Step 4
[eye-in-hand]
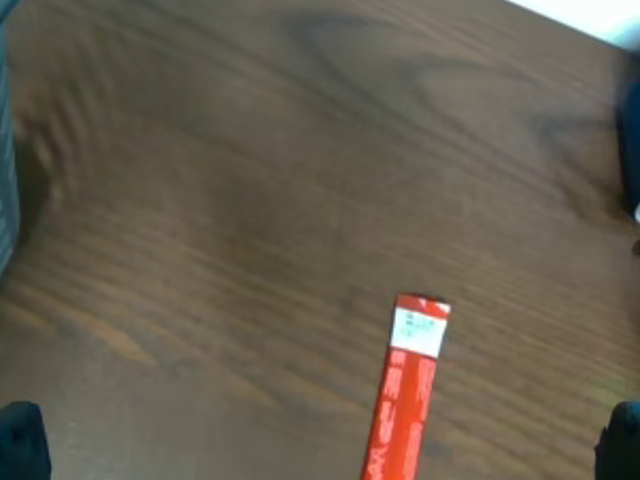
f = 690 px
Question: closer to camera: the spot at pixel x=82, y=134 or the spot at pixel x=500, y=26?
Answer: The spot at pixel x=82, y=134

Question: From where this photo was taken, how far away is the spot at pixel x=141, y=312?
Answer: 15.8 inches

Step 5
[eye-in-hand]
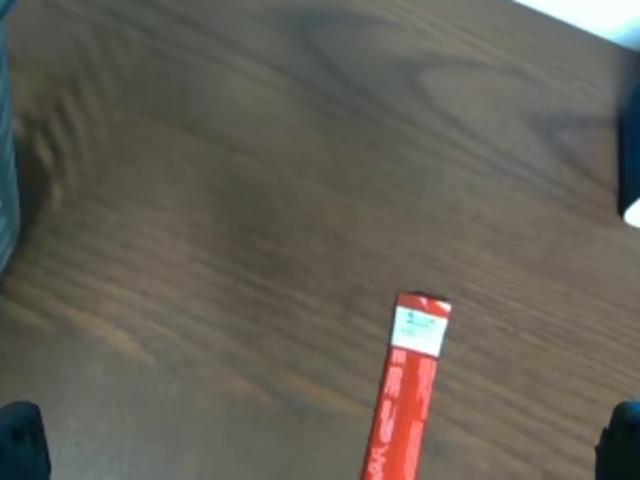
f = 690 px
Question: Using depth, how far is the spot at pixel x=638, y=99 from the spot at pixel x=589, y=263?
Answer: 5.3 inches

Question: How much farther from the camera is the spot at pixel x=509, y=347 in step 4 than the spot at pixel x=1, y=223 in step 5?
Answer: 4.6 inches

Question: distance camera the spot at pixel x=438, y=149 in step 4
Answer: 18.9 inches

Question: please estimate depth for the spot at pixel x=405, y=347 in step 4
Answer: 16.9 inches

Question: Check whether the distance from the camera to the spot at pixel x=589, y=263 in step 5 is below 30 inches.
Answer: Yes

